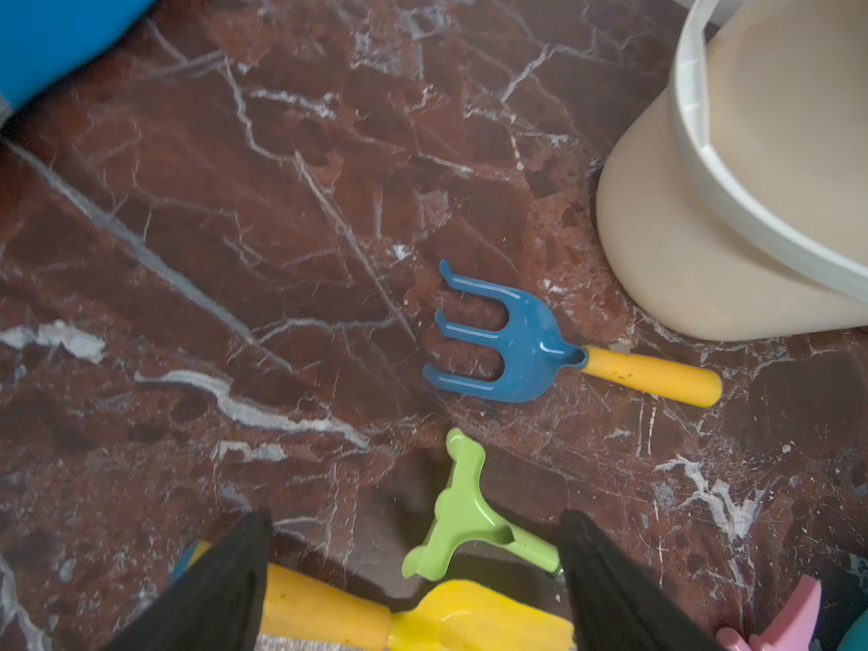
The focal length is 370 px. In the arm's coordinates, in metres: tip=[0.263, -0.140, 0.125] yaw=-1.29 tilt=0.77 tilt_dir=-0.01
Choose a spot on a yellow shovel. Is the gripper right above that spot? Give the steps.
Yellow shovel: pixel (463, 618)
Going straight down, the gripper lands at: (357, 475)
Error right in the image: about 0.058 m
Error up in the image: about -0.068 m
Image right, in the arm's axes = (cos(yaw), sin(yaw)) = (cos(-1.29), sin(-1.29)) = (0.277, -0.961)
Image up, in the arm's axes = (-sin(yaw), cos(yaw)) = (0.961, 0.277)
Move = error right * image right + error up * image up = 0.058 * (0.277, -0.961) + (-0.068) * (0.961, 0.277) = (-0.049, -0.075) m
Target = tip + move = (0.263, -0.140) + (-0.049, -0.075) = (0.214, -0.215) m
Distance to move = sqrt((-0.049)^2 + (-0.075)^2) = 0.090 m
Lined up (within 0.02 m)? 0.090 >= 0.02, so no
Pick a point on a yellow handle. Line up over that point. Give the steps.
Yellow handle: pixel (683, 383)
Going straight down, the gripper lands at: (357, 475)
Error right in the image: about 0.213 m
Error up in the image: about 0.050 m
Image right, in the arm's axes = (cos(yaw), sin(yaw)) = (cos(-1.29), sin(-1.29)) = (0.277, -0.961)
Image up, in the arm's axes = (-sin(yaw), cos(yaw)) = (0.961, 0.277)
Move = error right * image right + error up * image up = 0.213 * (0.277, -0.961) + 0.050 * (0.961, 0.277) = (0.107, -0.191) m
Target = tip + move = (0.263, -0.140) + (0.107, -0.191) = (0.370, -0.331) m
Distance to move = sqrt(0.107^2 + (-0.191)^2) = 0.219 m
Lined up before moving (within 0.02 m)? 0.219 >= 0.02, so no
